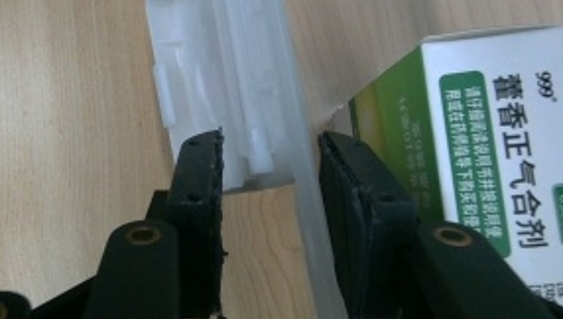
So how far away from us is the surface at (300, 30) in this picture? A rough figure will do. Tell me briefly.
Close to 187 millimeters.
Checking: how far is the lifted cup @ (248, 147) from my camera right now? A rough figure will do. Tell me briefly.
I can't find the lifted cup in this picture.
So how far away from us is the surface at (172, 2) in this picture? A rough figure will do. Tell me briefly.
I'd say 130 millimeters.
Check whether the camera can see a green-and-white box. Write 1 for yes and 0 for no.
1
